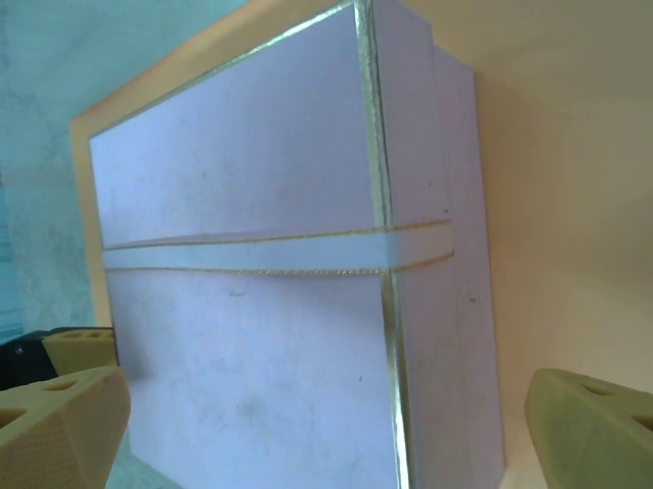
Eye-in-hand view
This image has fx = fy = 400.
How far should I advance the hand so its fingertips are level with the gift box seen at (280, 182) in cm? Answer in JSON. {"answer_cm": 3.1}
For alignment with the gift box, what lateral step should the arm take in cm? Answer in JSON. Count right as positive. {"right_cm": -1.2}
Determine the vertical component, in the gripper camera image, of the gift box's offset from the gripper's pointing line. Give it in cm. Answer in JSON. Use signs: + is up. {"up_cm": 3.9}
